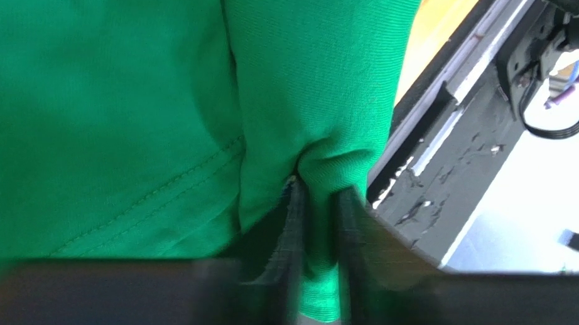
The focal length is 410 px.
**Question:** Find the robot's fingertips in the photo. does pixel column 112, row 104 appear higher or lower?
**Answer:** higher

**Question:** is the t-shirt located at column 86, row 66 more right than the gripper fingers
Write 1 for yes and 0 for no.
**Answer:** 0

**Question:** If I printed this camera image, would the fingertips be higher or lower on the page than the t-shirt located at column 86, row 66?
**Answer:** lower

